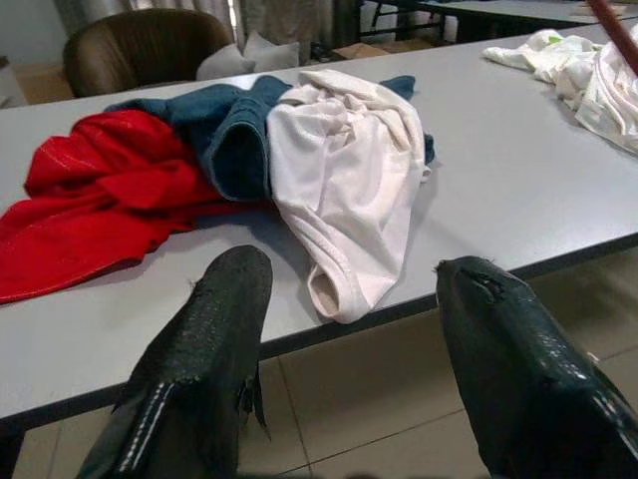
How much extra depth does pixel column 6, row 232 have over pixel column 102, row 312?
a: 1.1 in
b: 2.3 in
b
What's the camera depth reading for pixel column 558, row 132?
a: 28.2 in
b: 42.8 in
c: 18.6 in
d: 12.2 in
c
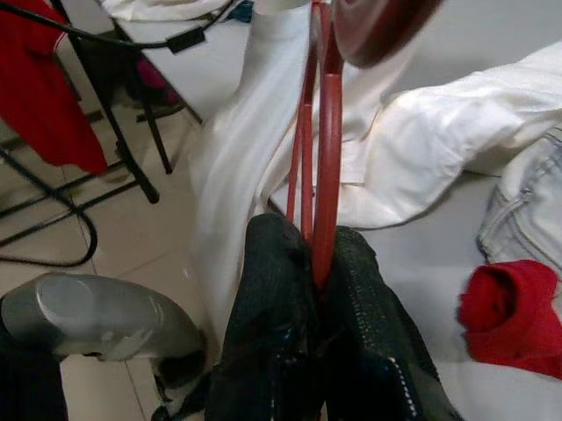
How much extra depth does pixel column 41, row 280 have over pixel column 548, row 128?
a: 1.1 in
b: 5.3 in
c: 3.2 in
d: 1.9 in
b
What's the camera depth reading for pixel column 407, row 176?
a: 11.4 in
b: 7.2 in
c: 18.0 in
a
